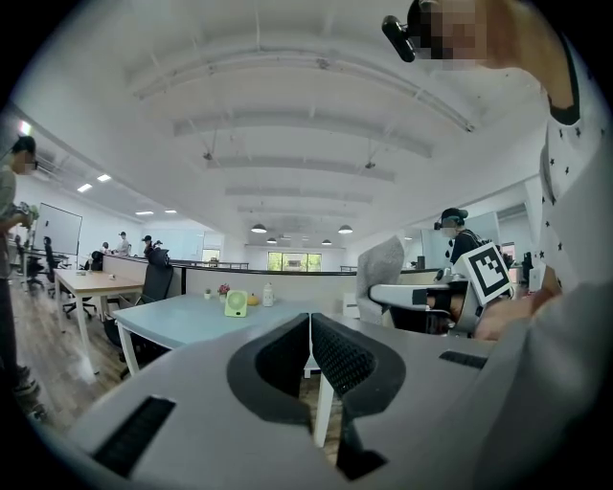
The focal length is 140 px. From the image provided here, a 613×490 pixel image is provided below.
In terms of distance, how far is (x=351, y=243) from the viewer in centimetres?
675.9

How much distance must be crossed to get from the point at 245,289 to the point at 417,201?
4503 mm

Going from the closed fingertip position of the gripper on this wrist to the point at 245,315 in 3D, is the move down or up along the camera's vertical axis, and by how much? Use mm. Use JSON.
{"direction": "down", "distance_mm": 387}

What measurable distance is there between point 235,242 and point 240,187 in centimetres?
278.8

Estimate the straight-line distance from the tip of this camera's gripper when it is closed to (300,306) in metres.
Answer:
1.077

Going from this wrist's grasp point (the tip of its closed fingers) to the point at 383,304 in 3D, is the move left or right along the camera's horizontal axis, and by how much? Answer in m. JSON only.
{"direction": "right", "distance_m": 0.095}

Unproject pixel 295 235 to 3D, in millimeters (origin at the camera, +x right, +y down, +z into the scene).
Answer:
(-575, -370, 7008)

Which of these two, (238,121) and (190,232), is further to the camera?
(190,232)

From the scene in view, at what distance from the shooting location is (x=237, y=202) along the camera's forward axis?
5256mm

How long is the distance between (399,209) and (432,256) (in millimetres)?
2131

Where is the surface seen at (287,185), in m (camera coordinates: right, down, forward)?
(-0.647, -1.946, 4.593)

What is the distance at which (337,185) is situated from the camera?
4.468 meters

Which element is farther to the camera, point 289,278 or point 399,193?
point 399,193

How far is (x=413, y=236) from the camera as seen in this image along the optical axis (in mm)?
4611

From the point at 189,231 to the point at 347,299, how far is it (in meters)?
6.652

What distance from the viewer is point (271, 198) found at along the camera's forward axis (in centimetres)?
511.8

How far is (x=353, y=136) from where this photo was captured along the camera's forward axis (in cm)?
247.2

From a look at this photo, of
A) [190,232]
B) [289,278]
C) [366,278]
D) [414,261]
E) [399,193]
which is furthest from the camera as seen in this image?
[190,232]

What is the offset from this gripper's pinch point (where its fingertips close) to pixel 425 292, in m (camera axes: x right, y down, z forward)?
(0.127, 0.003, 0.023)

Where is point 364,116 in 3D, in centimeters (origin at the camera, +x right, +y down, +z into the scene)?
(104.5, -233.4, 203.2)

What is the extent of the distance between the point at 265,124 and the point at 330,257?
5.716m

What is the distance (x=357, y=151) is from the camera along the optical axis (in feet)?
10.037

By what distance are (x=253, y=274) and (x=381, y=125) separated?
3351 mm

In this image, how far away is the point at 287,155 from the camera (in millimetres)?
3334

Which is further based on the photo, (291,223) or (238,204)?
(291,223)

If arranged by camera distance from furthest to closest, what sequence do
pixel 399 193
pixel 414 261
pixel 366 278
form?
pixel 414 261 > pixel 399 193 > pixel 366 278

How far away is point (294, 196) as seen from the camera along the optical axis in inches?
194.88
